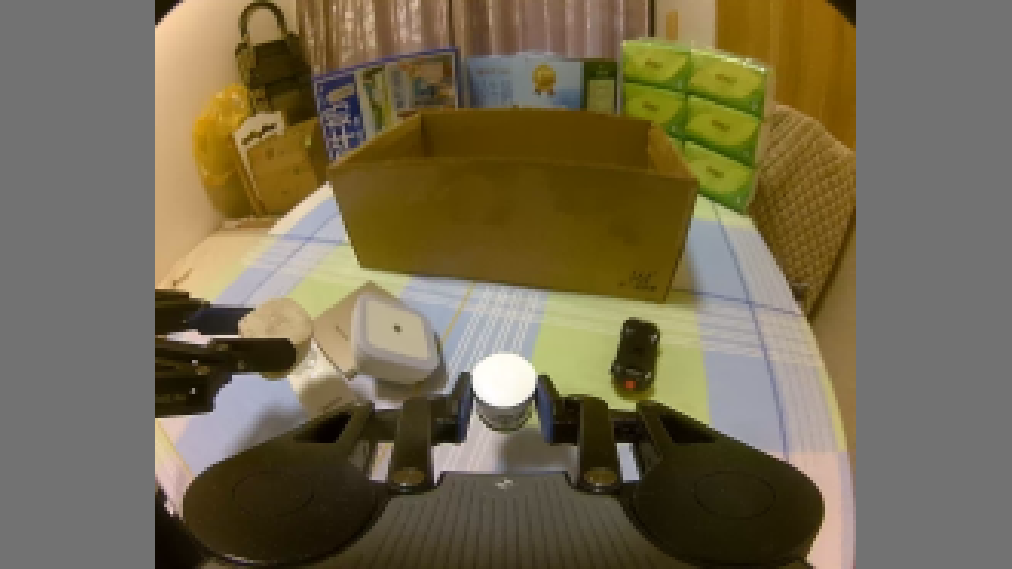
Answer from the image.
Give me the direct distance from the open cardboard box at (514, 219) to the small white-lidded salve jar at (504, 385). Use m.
Around 0.17 meters.
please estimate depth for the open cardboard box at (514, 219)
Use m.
Around 0.27 meters.
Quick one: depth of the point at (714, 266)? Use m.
Around 0.33 meters.
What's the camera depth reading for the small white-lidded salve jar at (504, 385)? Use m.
Around 0.13 meters.
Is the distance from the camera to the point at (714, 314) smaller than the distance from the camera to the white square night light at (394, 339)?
Nope.
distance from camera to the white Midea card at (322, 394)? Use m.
Around 0.22 meters.
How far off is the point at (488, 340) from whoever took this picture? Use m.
Around 0.27 meters.
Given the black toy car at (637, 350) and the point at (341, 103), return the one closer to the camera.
The black toy car at (637, 350).
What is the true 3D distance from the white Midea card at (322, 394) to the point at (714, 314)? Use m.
Around 0.36 meters.
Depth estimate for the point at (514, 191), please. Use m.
Around 0.25 meters.
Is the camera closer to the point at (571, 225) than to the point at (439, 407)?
Nope.
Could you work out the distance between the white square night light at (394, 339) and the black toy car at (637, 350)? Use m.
Around 0.18 meters.
